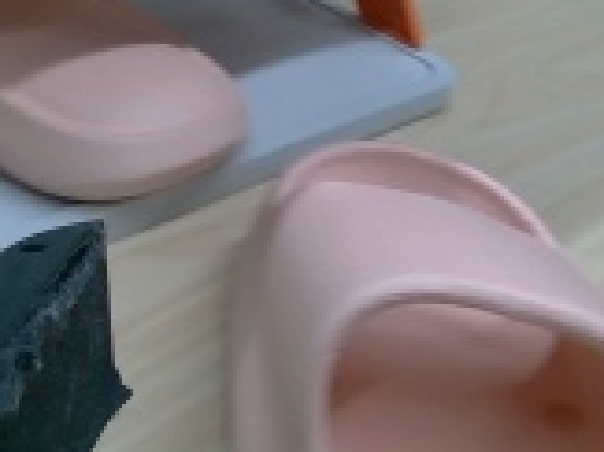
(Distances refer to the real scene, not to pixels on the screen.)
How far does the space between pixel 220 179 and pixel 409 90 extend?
110 millimetres

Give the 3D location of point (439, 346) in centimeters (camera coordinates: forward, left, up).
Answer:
(23.0, -3.9, -3.5)

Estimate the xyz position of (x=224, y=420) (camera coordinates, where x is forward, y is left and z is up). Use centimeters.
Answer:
(21.7, 2.1, -5.3)

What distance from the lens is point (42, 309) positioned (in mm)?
80

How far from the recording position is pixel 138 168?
0.254 m

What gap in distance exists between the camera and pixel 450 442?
213 millimetres

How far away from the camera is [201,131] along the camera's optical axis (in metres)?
0.267

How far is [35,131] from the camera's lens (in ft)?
0.821

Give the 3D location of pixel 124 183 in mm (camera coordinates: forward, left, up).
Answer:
(253, 56, 13)

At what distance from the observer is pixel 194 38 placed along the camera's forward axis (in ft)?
1.214

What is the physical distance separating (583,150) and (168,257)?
20.4cm

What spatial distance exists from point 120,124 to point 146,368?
78mm

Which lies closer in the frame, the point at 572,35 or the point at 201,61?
the point at 201,61

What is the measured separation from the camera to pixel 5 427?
7.1 cm

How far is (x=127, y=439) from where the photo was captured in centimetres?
20.9

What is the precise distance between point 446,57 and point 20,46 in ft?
0.736

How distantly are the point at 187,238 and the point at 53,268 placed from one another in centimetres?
18.8

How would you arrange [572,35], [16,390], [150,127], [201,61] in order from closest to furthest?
1. [16,390]
2. [150,127]
3. [201,61]
4. [572,35]

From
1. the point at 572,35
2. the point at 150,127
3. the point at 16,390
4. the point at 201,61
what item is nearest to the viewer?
the point at 16,390

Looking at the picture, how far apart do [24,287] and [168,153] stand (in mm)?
179

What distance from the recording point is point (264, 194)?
0.992 ft

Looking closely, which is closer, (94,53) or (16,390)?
(16,390)

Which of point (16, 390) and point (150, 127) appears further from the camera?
point (150, 127)
